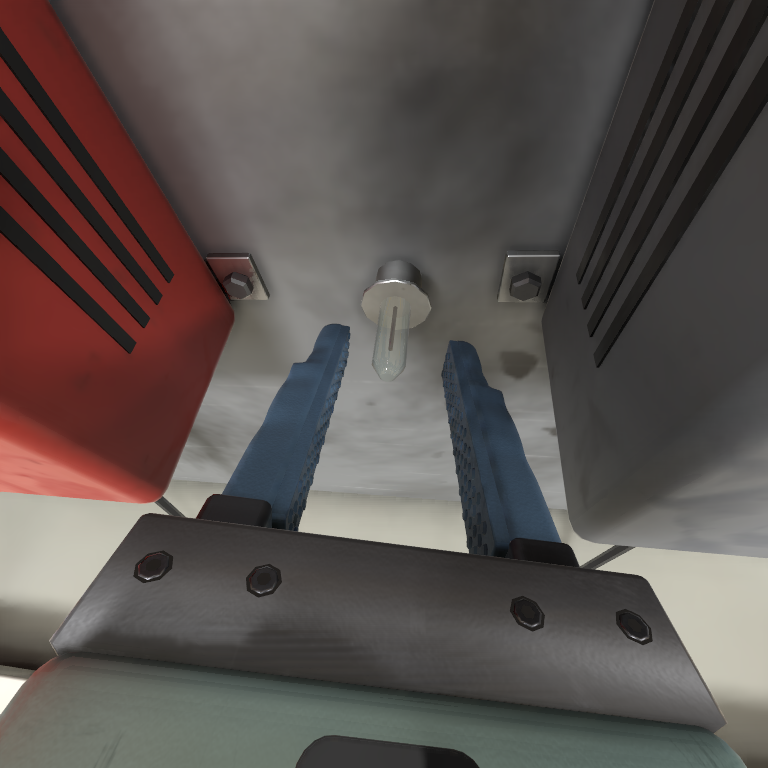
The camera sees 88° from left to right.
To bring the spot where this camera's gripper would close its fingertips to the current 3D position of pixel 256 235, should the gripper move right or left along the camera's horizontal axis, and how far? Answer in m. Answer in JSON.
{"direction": "left", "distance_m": 0.063}

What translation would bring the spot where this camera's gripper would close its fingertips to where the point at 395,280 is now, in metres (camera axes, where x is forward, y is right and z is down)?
(-0.003, -0.001, -0.029)

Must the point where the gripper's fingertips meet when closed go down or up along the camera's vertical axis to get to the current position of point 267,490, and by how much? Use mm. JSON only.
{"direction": "down", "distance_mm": 36}

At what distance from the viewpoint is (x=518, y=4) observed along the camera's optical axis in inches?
4.11

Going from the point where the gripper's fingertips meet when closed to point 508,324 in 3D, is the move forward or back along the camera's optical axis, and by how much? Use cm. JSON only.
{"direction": "forward", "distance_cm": 4.1}

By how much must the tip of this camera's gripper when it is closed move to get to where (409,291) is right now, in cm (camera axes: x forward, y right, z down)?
(0.1, 0.5, -2.5)

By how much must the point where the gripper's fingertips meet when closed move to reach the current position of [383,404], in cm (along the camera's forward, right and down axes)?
(12.9, -0.6, 3.0)

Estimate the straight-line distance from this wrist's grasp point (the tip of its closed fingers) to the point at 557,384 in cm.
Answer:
6.8

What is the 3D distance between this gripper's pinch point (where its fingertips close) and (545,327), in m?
0.07

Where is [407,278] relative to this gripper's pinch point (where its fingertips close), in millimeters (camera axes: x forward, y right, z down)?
(6, 5, -32)

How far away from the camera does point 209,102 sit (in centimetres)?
13.2

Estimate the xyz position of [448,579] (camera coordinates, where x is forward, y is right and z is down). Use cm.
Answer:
(5.8, 0.9, 2.9)

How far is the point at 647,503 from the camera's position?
100 millimetres

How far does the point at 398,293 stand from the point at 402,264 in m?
0.02

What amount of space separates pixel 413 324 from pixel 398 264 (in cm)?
2.8

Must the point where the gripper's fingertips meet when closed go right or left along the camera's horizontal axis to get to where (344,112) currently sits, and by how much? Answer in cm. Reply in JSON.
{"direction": "left", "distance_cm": 1.9}

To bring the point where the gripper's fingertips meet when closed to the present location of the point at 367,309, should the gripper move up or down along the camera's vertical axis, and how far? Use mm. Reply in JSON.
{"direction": "up", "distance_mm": 20}

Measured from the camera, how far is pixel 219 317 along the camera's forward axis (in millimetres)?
200

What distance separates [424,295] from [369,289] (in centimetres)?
2.4

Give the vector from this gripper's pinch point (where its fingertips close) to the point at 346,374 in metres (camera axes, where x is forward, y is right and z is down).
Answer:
(0.099, -0.031, 0.008)
